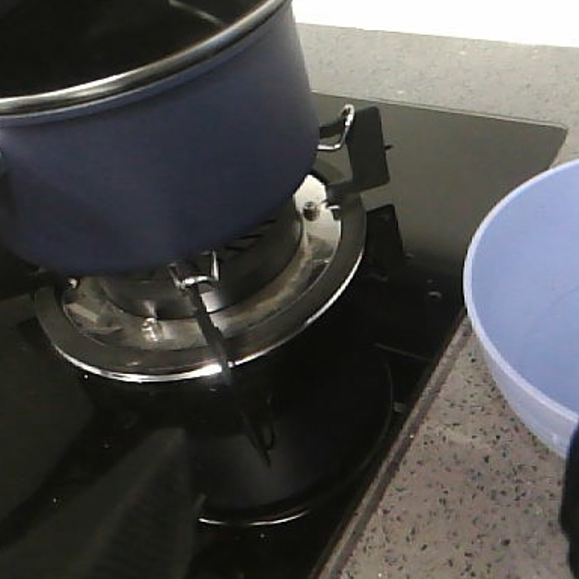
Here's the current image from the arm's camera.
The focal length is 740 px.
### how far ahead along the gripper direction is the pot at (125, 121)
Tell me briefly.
The pot at (125, 121) is 16.3 cm ahead.

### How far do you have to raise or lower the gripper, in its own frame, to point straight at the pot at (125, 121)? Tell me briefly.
Move 3.0 cm up.

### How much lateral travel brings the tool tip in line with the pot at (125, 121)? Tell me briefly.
Probably 8.8 cm to the left.

